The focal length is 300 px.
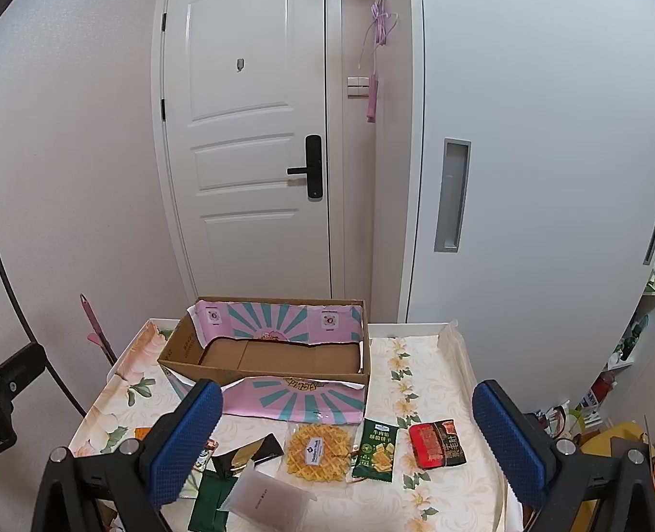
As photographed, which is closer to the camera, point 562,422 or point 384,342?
point 384,342

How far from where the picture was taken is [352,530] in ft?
0.783

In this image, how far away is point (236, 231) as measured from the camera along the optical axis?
136.3cm

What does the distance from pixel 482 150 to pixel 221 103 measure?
1116 millimetres

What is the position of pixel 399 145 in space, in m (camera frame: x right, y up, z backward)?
(0.133, 0.231, -0.519)

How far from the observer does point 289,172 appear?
1193 millimetres

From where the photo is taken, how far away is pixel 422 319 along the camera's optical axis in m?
0.568

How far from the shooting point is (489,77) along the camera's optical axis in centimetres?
35.2

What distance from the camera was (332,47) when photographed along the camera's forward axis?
96.4 cm

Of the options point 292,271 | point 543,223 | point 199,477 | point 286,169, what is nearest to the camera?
point 199,477

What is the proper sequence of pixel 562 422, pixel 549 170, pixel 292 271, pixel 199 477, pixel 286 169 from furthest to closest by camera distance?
pixel 292 271 → pixel 286 169 → pixel 562 422 → pixel 549 170 → pixel 199 477

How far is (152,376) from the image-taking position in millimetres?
473

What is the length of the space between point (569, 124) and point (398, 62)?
342 millimetres

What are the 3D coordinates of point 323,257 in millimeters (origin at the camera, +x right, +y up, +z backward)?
(-20, 40, -1394)

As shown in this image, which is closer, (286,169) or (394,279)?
(394,279)

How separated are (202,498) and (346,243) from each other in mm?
1185

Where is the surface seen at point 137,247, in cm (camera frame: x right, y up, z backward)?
(-83.5, 10.2, -110.6)

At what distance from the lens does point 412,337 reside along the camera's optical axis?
0.540m

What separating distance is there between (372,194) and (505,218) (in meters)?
0.823

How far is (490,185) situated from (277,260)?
111.3 centimetres

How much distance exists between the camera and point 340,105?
1.079 metres

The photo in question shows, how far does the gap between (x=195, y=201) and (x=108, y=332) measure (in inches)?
28.19

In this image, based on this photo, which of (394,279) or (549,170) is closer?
(549,170)
